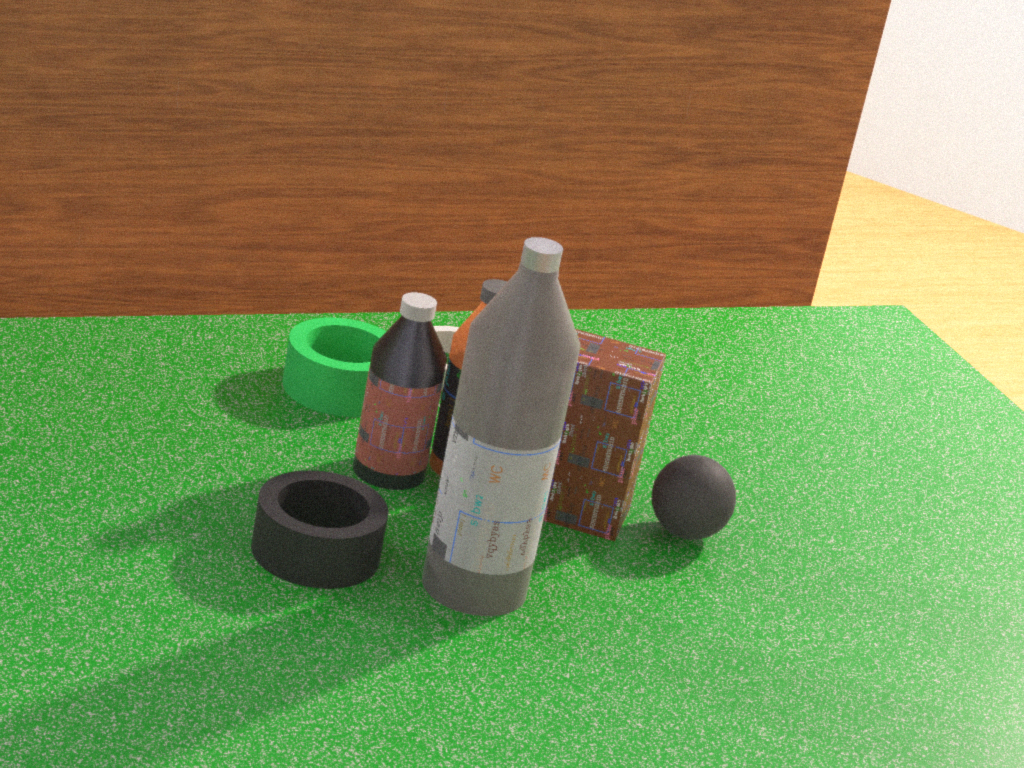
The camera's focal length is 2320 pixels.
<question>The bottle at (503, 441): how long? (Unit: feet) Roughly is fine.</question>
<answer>1 ft</answer>
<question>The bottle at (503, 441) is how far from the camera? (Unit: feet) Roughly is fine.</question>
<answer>6 ft</answer>
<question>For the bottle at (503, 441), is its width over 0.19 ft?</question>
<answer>yes</answer>
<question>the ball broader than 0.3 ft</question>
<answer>no</answer>
